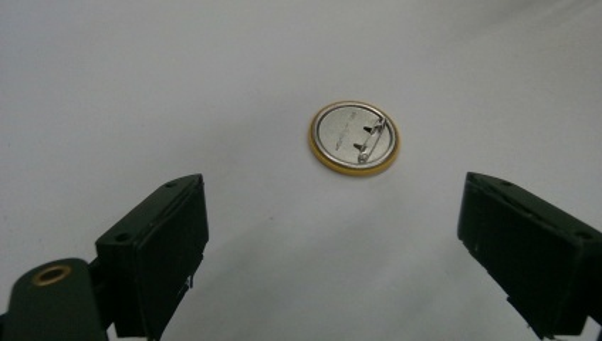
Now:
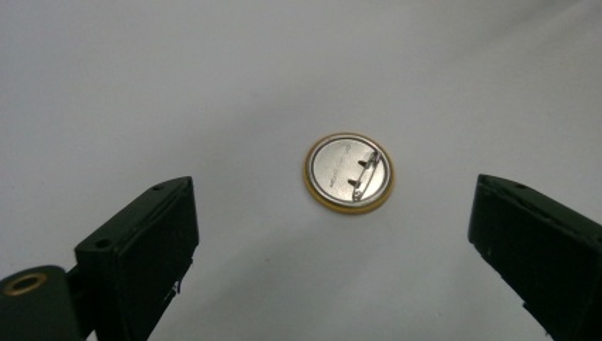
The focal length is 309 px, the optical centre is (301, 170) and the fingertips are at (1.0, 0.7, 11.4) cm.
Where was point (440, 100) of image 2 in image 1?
[443, 75]
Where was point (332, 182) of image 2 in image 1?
[338, 146]
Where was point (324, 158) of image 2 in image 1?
[329, 123]
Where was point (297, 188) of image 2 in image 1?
[302, 151]
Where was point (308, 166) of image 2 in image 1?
[314, 131]
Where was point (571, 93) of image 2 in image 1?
[570, 73]
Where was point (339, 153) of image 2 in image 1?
[345, 119]
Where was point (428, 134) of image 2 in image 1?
[431, 105]
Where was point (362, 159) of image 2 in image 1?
[368, 125]
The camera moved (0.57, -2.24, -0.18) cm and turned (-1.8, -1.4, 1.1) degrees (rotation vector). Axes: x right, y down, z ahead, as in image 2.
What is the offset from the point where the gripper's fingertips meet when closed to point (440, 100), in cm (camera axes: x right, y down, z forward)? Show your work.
Match in image 1: (443, 75)
Lens distortion: small
Corrected for the turn = (443, 75) rotated by (1.8, 1.4, -1.1) degrees = (452, 60)
Parallax in y = 60 − 100 = -40 px
Pixels from centre = 60 − 170 = -110 px
Depth = (focal length × move down − pixels from centre × move ahead) / parallax = (309 × (-2.24) − (-110) × (-0.18)) / (-40) = (-692.16 − 19.8) / (-40) = -711.96 / (-40) = 17.8 cm
Right of the camera = (x − centre x) × depth / focal length = (440 − 301) × 17.8 / 309 = 8.0 cm
Down from the camera = (y − centre y) × depth / focal length = (100 − 170) × 17.8 / 309 = -4.0 cm
From the fingertips = (right, down, depth) − fingertips = (8.0, -4.0, 17.8) − (1.0, 0.7, 11.4) = (7.0, -4.7, 6.4) cm
Between the fingers? no
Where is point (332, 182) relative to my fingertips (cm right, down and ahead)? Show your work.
Match in image 1: (338, 146)
Lens distortion: small
Corrected for the turn = (338, 146) rotated by (1.8, 1.4, -1.1) degrees = (345, 135)
Parallax in y = 135 − 182 = -47 px
Pixels from centre = 135 − 170 = -35 px
Depth = (focal length × move down − pixels from centre × move ahead) / parallax = (309 × (-2.24) − (-35) × (-0.18)) / (-47) = (-692.16 − 6.3) / (-47) = -698.46 / (-47) = 14.9 cm
Right of the camera = (x − centre x) × depth / focal length = (332 − 301) × 14.9 / 309 = 1.5 cm
Down from the camera = (y − centre y) × depth / focal length = (182 − 170) × 14.9 / 309 = 0.6 cm
From the fingertips = (right, down, depth) − fingertips = (1.5, 0.6, 14.9) − (1.0, 0.7, 11.4) = (0.5, -0.1, 3.5) cm
Between the fingers? no
